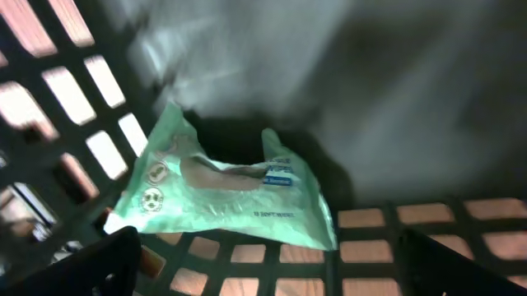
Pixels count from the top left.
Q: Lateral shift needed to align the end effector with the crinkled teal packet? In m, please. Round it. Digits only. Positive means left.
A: +0.04
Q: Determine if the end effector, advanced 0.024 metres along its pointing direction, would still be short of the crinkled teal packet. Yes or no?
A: Yes
